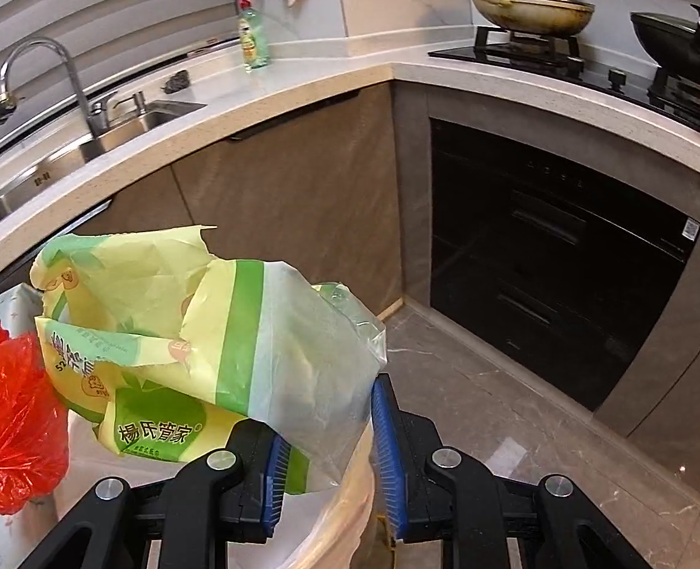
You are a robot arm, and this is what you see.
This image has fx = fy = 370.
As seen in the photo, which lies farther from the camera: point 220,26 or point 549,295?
point 220,26
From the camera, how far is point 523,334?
88.3 cm
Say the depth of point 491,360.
103.6 cm
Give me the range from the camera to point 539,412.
90.4 cm
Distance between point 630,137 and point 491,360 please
75.8 cm
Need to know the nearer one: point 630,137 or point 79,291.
point 79,291
